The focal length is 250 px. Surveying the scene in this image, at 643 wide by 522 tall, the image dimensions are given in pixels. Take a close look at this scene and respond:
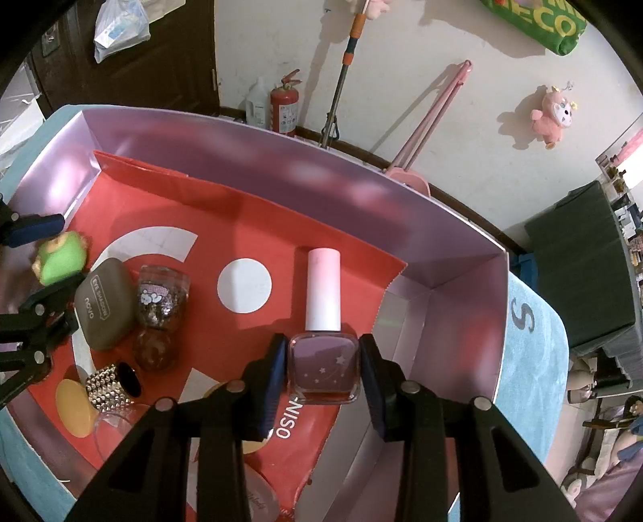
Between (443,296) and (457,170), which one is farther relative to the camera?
(457,170)

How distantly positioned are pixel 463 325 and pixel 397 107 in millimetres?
1022

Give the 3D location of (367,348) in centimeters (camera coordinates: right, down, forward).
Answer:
(2.0, 3.1, 10.4)

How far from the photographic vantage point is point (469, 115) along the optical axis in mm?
669

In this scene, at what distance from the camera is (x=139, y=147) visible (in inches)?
4.54

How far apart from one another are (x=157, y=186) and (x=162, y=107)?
1.06 meters

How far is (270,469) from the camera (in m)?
0.10

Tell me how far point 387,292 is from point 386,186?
7.4 cm

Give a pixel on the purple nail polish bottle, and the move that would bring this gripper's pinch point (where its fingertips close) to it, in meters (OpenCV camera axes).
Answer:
(324, 368), offset (0.000, 0.004, -0.023)

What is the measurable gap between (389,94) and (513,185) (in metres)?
0.70

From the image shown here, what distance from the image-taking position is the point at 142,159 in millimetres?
126

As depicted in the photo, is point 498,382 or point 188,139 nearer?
point 498,382

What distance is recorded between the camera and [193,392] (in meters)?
0.11

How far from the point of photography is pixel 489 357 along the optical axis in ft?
0.27

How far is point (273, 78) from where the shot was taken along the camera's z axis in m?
0.83

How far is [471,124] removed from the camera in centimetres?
69.9

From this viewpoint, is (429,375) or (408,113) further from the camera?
(408,113)

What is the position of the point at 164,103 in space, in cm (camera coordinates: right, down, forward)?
(-68.1, -76.0, 69.7)
